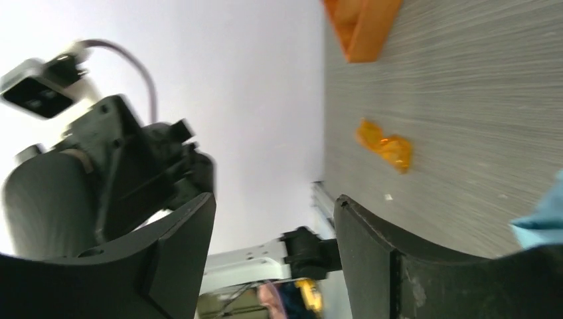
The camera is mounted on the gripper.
**Is it the case that the spot at (390, 72) lies farther from the camera than the spot at (275, 119)? Answer in JSON.**
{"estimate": false}

**Does the spot at (542, 221) lie farther from the camera than the spot at (517, 58)? Answer in JSON.**
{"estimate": false}

**Quick one: the spot at (50, 26) or the spot at (546, 174), which is farther out from the camera? Answer in JSON.**
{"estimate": "spot at (50, 26)"}

